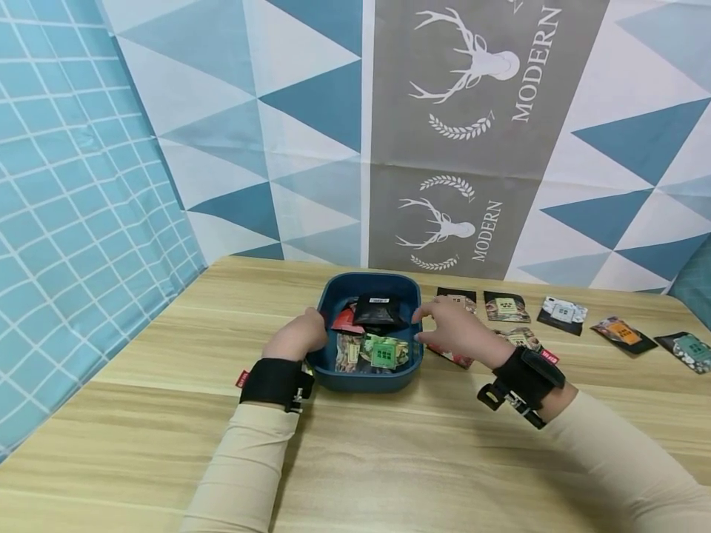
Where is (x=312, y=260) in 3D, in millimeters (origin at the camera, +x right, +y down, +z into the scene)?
(-92, -14, 780)

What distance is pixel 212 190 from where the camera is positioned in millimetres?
694

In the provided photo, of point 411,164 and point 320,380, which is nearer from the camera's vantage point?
point 320,380

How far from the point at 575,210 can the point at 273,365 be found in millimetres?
568

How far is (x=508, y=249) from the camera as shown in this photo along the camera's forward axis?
2.167 feet

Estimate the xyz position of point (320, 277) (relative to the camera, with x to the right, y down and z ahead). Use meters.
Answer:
(-0.069, 0.027, 0.727)

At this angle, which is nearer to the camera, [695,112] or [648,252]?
[695,112]

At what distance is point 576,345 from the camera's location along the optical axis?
538 millimetres

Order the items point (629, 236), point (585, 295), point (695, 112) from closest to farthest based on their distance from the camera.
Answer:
point (695, 112) → point (629, 236) → point (585, 295)

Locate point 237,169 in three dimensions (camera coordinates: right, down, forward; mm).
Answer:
(-210, -196, 663)

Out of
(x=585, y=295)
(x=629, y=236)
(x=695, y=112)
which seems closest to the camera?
(x=695, y=112)

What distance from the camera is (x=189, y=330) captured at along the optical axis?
0.60 meters

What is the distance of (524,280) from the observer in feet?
2.28

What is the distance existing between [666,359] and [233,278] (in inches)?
31.73

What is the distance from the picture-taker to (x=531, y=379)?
335mm

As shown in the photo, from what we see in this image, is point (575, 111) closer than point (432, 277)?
Yes

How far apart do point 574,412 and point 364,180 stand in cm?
50.1

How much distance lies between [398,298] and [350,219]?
0.20 metres

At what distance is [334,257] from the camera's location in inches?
30.10

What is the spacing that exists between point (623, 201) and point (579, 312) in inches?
9.34

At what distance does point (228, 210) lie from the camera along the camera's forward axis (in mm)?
848

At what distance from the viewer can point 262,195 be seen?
850mm

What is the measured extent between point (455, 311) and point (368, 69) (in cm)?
41.0
